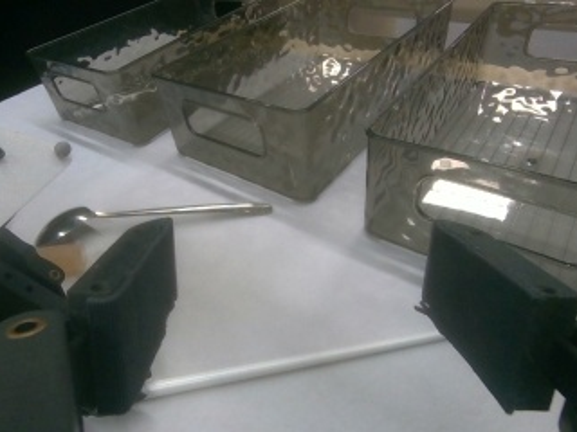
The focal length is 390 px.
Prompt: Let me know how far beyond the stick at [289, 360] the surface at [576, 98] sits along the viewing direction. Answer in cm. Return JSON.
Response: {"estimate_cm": 16.8}

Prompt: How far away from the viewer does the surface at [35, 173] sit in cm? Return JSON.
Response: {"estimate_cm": 12.6}

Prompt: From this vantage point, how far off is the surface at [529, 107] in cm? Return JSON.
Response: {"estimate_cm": 36.8}

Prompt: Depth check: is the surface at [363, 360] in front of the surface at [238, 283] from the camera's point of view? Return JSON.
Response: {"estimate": true}

